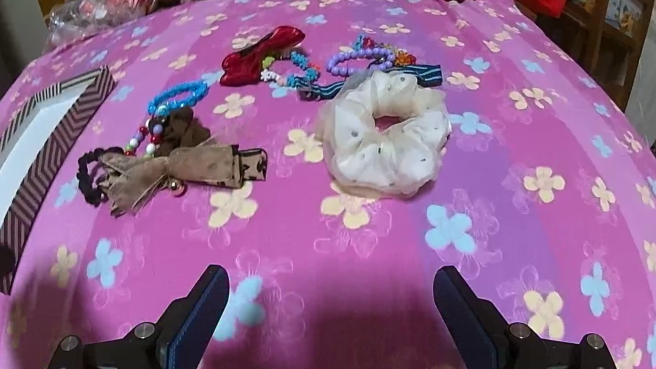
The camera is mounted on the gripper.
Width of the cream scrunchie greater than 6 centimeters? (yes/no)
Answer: Yes.
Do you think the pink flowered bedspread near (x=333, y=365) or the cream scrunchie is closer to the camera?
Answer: The pink flowered bedspread.
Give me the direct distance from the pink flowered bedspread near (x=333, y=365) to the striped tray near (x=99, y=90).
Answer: 42.1 centimeters.
